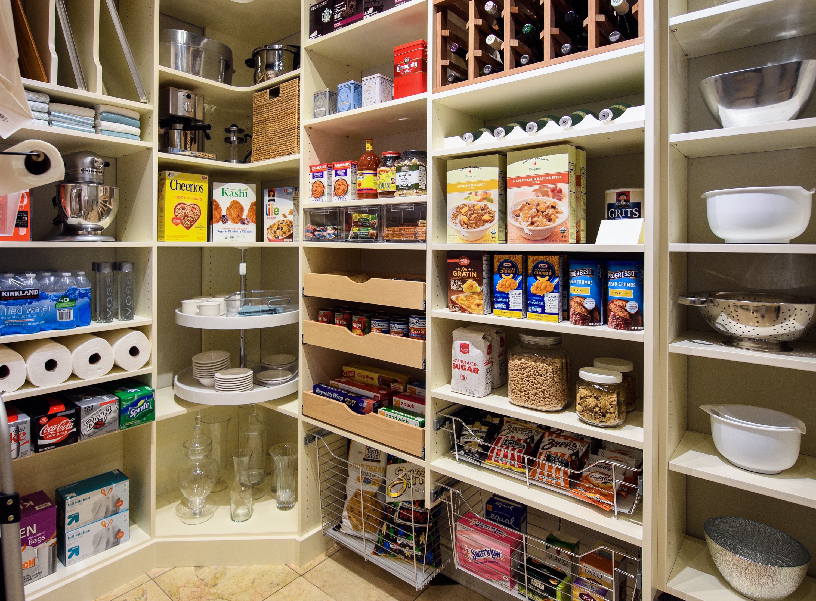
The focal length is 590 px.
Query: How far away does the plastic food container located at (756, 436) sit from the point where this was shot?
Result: 1.47 metres
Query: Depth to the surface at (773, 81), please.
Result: 1.41 metres
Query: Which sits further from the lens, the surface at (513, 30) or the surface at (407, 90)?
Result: the surface at (407, 90)
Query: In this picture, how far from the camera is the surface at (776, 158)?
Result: 1.62 metres
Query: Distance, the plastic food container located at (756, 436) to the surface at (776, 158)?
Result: 0.76 metres
